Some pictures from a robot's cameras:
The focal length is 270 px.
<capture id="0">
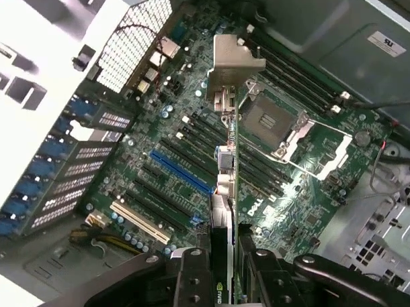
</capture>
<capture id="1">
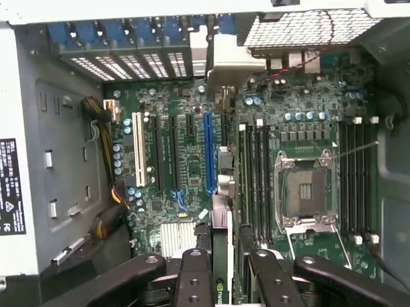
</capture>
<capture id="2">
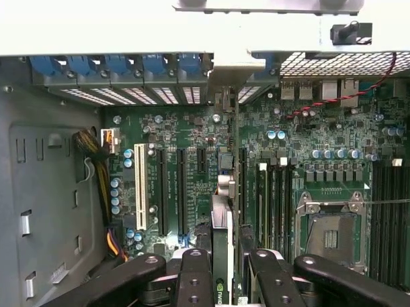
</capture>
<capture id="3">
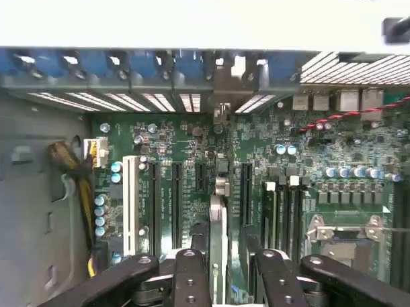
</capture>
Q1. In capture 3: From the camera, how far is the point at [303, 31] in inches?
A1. 3.4 inches.

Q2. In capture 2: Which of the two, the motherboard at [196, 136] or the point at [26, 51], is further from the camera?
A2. The motherboard at [196, 136].

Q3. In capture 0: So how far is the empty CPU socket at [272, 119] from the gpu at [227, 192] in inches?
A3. 8.1 inches.

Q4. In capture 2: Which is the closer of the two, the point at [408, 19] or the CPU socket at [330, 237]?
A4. The point at [408, 19].

